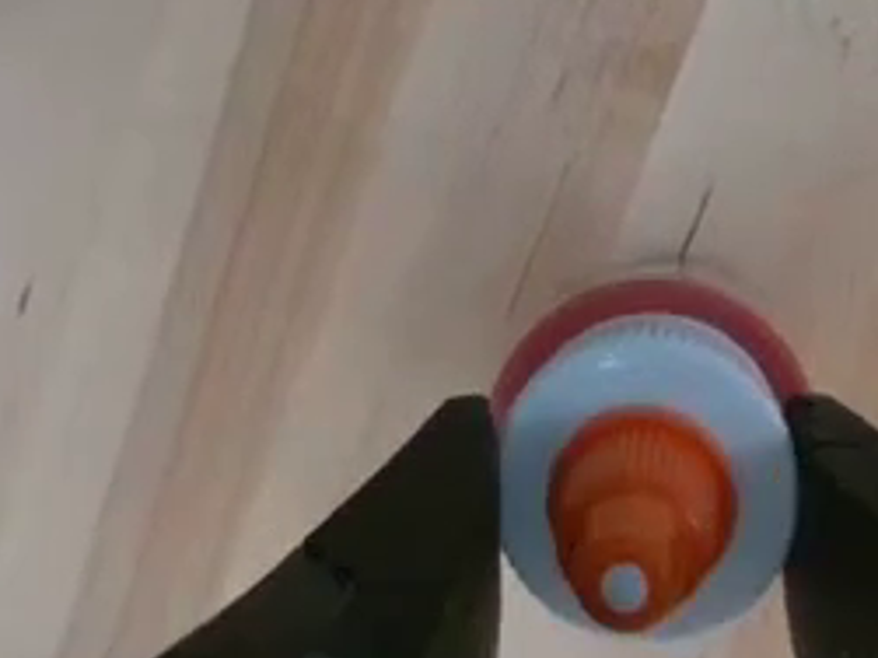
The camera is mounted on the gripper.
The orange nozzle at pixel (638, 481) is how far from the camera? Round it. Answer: 9 centimetres
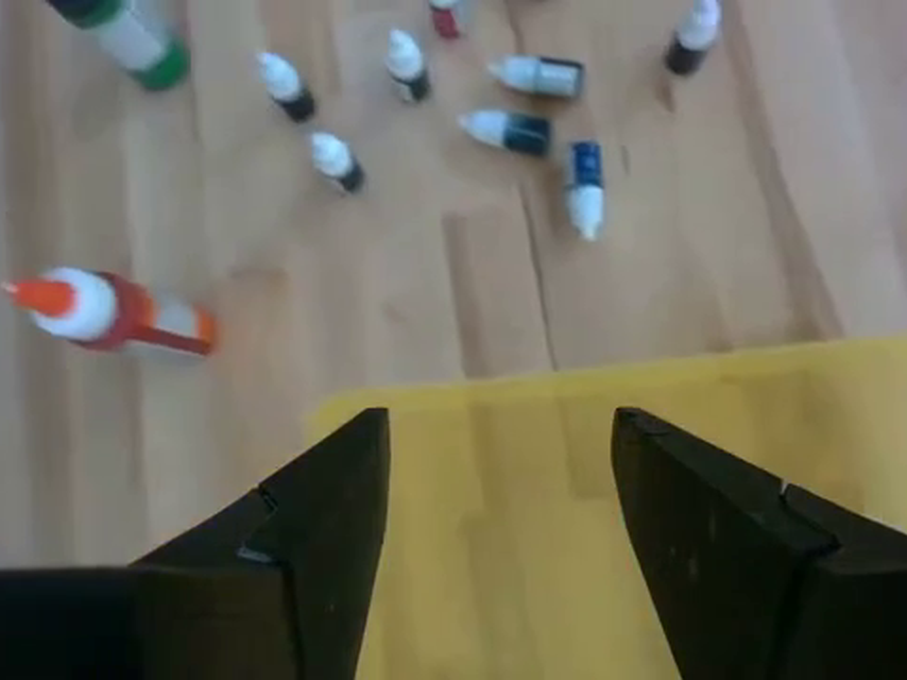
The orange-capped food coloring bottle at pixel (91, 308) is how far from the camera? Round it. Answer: 24 centimetres
